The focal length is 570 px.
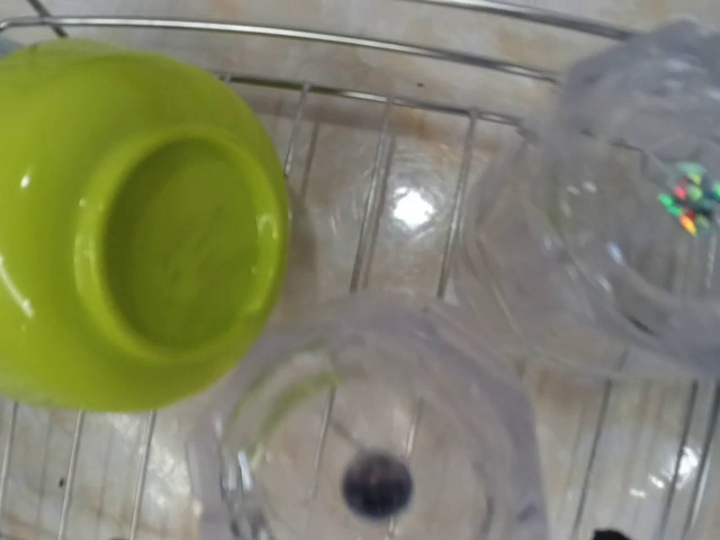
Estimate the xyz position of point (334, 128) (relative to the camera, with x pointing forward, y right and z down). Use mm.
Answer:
(221, -8, -55)

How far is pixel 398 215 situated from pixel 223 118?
0.300 ft

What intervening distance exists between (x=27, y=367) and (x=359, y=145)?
5.66 inches

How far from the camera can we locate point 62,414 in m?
0.23

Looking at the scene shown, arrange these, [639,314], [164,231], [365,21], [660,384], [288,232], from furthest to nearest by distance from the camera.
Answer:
[365,21]
[660,384]
[288,232]
[164,231]
[639,314]

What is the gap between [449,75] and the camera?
21.8cm

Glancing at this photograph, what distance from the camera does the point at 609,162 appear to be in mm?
99

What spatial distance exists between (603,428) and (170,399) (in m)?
0.15

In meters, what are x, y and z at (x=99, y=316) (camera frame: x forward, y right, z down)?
(0.118, -0.055, 0.010)

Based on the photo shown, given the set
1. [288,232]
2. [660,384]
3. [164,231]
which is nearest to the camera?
[164,231]

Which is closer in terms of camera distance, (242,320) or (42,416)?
(242,320)

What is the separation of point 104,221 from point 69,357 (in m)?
0.03

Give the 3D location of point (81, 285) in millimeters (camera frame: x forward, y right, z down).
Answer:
(115, -58, 3)

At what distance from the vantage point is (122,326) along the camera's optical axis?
121 millimetres

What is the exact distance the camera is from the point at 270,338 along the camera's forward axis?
0.22 metres

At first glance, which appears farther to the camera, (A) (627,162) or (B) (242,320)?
(B) (242,320)

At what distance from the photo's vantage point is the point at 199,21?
17.7cm

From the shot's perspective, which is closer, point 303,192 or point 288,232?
point 288,232

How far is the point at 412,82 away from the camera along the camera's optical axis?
0.22 m

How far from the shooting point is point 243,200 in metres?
0.15

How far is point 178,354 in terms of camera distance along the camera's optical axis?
134mm

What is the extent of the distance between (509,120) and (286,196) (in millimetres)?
99

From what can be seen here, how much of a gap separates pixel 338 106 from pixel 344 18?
3.9 cm
